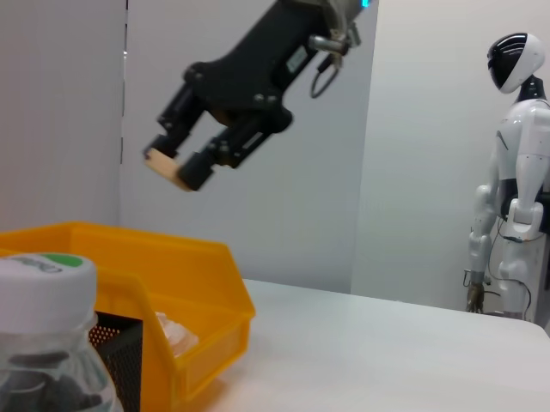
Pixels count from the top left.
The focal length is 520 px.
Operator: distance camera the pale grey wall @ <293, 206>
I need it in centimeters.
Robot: 83 cm.
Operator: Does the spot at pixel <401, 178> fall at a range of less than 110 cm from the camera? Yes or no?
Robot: No.
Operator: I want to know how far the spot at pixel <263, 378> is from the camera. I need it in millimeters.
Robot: 490 mm.
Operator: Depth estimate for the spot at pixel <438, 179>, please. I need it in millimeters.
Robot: 2464 mm.
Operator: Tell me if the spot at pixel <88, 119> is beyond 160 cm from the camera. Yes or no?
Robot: No.
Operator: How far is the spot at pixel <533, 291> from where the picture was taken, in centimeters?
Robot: 206 cm.
